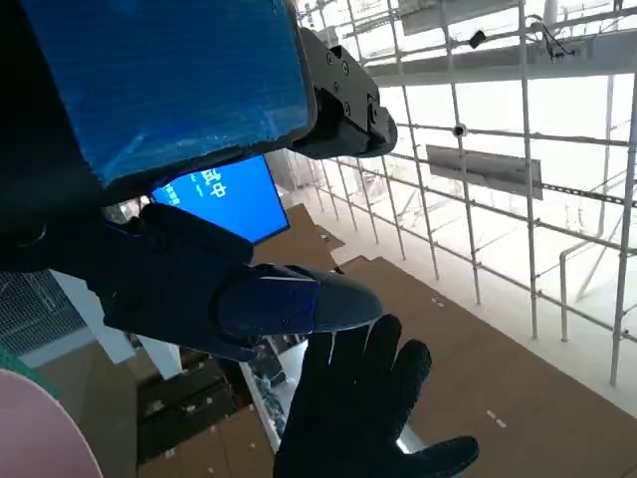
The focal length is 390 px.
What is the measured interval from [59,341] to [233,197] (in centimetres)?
62.1

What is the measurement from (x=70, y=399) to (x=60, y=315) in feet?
3.99

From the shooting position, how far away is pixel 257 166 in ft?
3.94

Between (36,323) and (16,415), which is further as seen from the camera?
(36,323)

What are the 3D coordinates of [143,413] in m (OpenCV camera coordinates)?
(-1.219, 1.211, 2.723)

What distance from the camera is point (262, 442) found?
231.0 cm

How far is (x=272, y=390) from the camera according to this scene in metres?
3.11

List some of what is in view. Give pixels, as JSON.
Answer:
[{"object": "dark glove", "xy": [363, 418]}]

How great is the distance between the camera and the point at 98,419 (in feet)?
6.96

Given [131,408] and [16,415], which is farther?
[131,408]

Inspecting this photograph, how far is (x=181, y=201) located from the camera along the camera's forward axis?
107.6cm

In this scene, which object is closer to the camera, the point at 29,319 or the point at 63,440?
the point at 63,440

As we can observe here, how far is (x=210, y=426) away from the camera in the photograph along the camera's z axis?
8.187ft

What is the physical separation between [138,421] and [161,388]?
0.28 metres

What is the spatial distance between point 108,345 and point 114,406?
180.6 cm

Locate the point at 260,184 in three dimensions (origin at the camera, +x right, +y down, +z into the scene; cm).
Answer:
(-17.6, -17.6, 121.0)

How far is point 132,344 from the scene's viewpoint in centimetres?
103.3

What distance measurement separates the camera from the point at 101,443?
204.2cm
